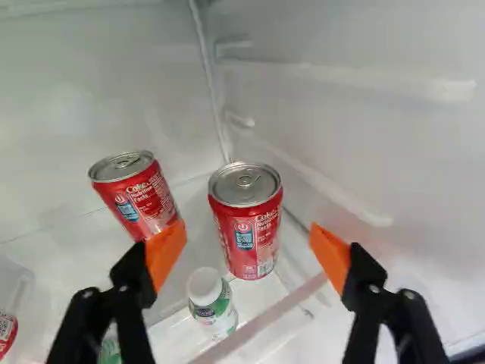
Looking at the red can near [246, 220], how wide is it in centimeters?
4.8 cm
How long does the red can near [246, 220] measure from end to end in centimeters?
11.0 cm
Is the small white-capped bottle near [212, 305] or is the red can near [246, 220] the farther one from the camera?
The small white-capped bottle
